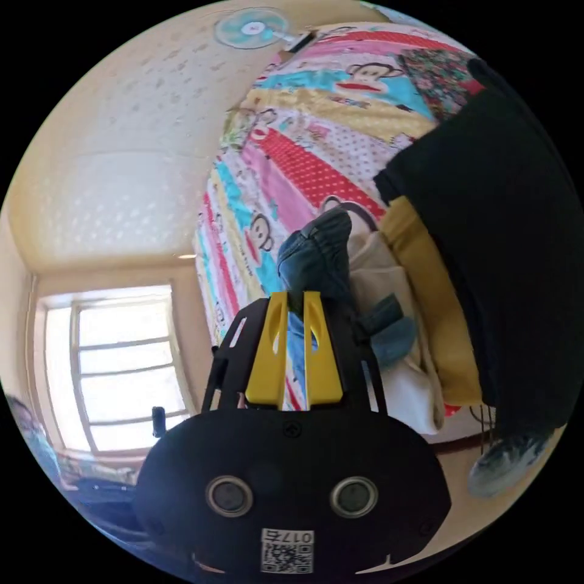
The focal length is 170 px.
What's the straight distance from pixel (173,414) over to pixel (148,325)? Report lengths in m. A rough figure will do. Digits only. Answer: 0.91
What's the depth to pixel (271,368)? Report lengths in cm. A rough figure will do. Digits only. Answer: 7
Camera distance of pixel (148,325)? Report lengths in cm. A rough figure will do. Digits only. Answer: 138
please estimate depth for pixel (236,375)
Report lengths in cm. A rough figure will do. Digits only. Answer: 7
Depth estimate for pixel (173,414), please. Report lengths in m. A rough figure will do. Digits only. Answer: 1.13
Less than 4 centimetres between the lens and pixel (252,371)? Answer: no
